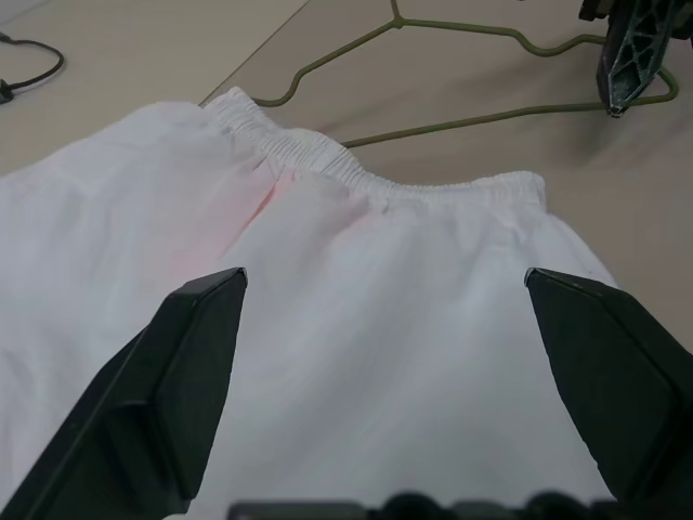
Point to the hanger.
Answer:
[456,125]

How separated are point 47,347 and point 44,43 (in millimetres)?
498

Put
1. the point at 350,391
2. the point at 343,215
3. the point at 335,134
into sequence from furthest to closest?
the point at 335,134 > the point at 343,215 > the point at 350,391

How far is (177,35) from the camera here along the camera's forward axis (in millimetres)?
483

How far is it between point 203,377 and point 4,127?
0.440m

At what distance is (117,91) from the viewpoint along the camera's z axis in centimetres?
40.4

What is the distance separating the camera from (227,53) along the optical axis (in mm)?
432

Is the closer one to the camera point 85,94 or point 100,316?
point 100,316

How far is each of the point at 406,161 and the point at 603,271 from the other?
0.138 metres

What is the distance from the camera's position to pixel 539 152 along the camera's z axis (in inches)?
11.03

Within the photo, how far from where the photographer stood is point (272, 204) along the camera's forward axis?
0.238m

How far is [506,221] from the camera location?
8.80 inches

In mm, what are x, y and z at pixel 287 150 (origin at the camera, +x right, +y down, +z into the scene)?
(-37, -68, 263)

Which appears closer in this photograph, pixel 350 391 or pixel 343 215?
pixel 350 391

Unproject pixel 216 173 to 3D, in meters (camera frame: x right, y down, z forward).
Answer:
(-0.079, -0.052, 0.256)

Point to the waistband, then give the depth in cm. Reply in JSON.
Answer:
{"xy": [378, 184], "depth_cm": 24.6}

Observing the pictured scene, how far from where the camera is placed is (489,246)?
0.703 ft

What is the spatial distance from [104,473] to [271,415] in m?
0.110

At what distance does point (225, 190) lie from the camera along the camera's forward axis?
0.249 m
